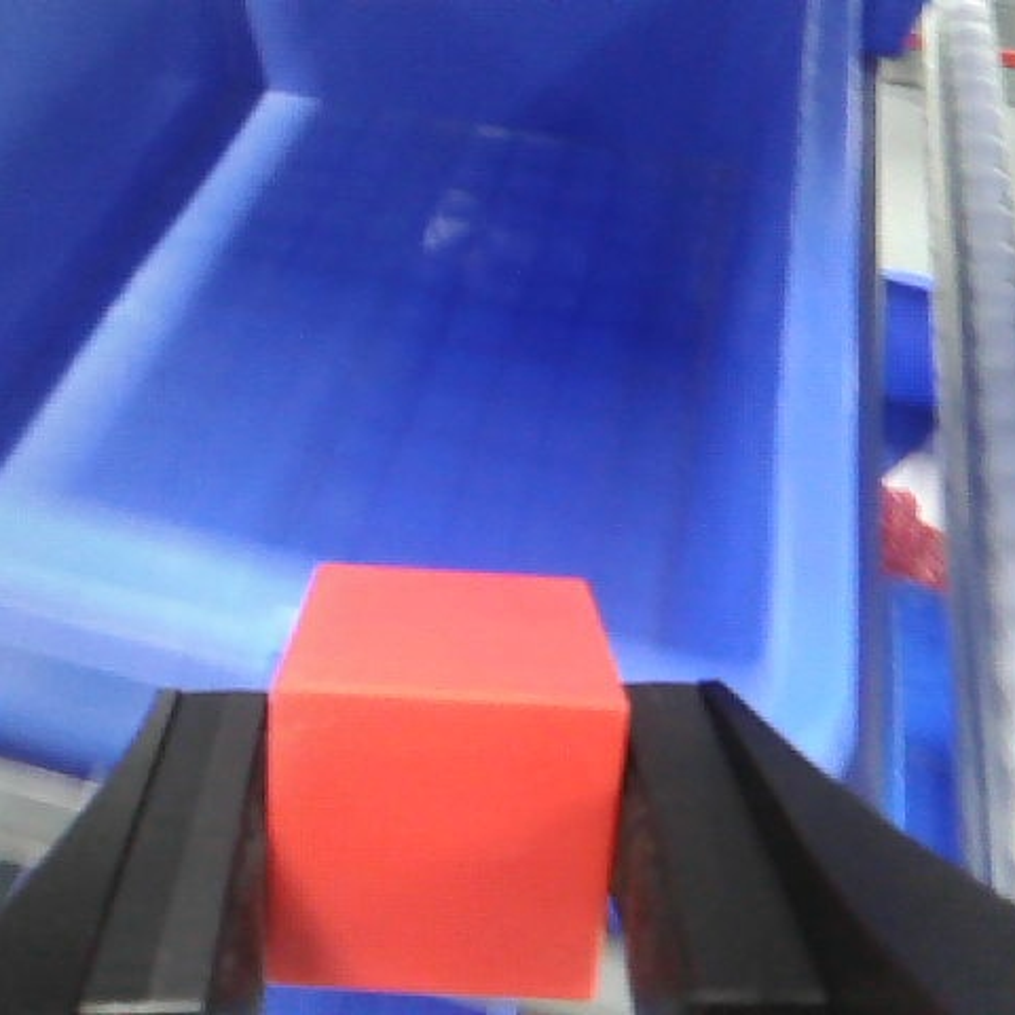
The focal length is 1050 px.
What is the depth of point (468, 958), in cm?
10.8
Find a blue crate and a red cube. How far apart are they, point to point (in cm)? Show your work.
Blue crate: pixel (457, 404), depth ≈ 49.6 cm
Red cube: pixel (445, 770), depth ≈ 9.9 cm
Gap across the image ≈ 6.1 cm
Depth gap = 49.6 - 9.9 = 39.7 cm
Straight-line distance = √(gap across the image² + depth gap²) = √(6.1² + 39.7²) = 40.2 cm
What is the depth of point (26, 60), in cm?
46.0
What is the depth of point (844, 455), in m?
0.257
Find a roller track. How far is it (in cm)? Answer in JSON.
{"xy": [1009, 489], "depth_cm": 48.5}
